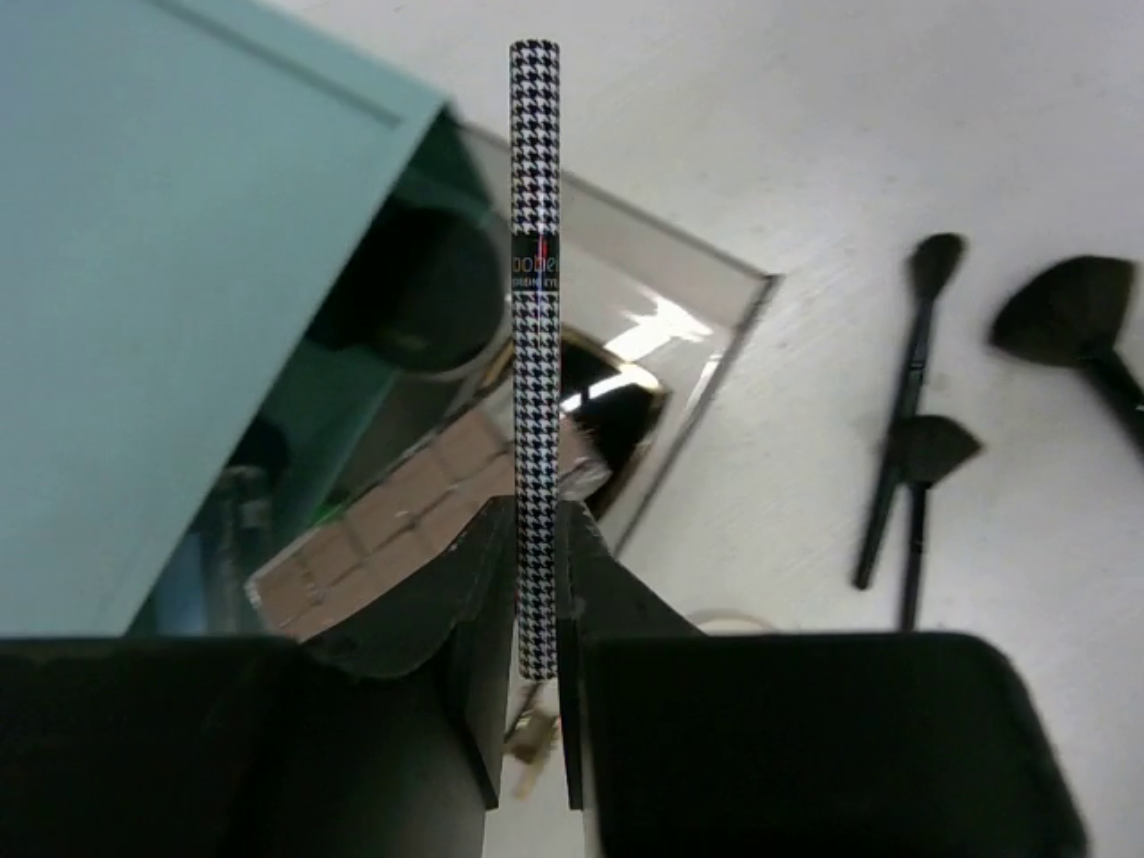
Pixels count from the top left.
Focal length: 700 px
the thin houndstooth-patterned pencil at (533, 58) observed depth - 0.12 meters
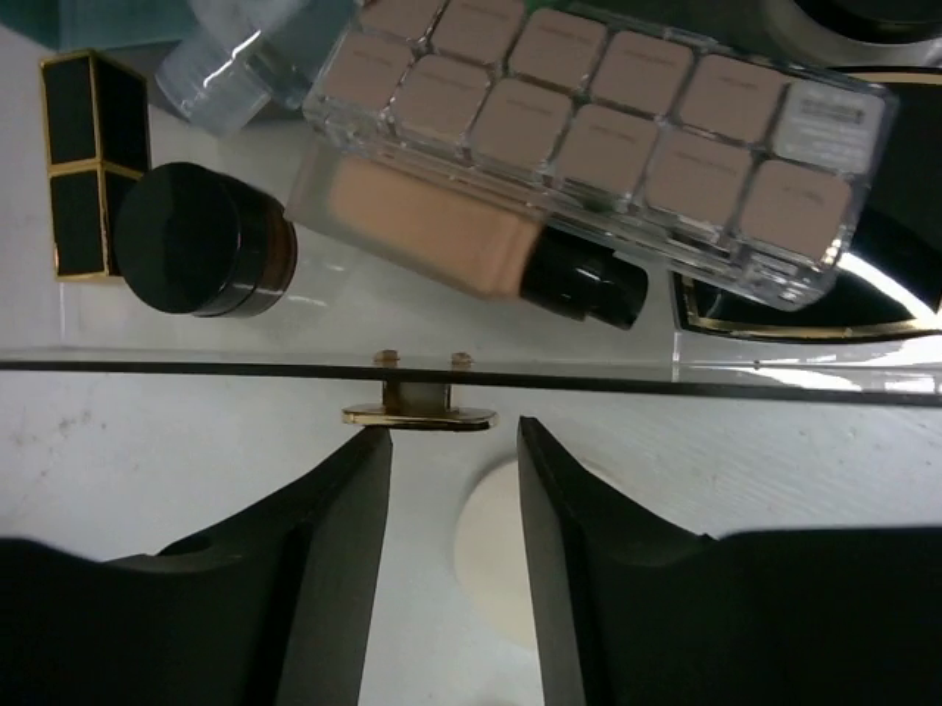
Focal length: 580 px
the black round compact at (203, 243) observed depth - 0.17 meters
